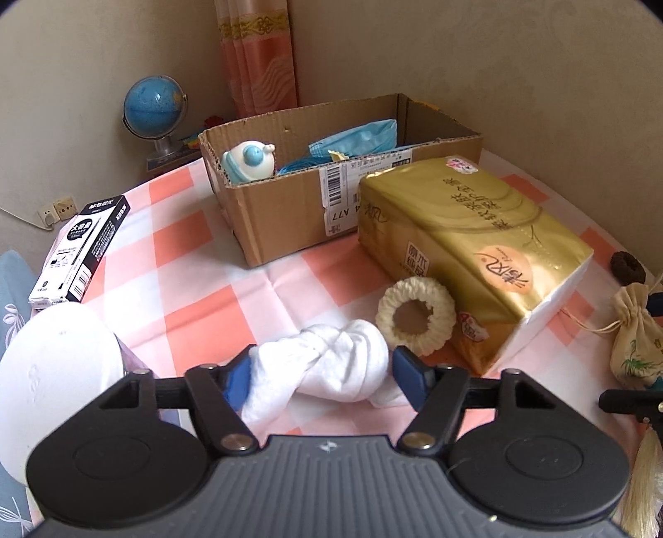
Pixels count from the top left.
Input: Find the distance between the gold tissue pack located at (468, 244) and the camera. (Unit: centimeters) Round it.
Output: ~14 cm
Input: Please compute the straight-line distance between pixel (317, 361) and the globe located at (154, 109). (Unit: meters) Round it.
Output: ~0.95 m
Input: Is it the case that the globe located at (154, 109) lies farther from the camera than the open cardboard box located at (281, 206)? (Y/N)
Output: Y
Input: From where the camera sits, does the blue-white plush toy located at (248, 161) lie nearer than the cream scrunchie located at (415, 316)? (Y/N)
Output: N
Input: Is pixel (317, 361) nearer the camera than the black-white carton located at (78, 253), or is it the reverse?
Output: pixel (317, 361)
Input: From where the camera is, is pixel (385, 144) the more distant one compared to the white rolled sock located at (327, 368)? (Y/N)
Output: Y
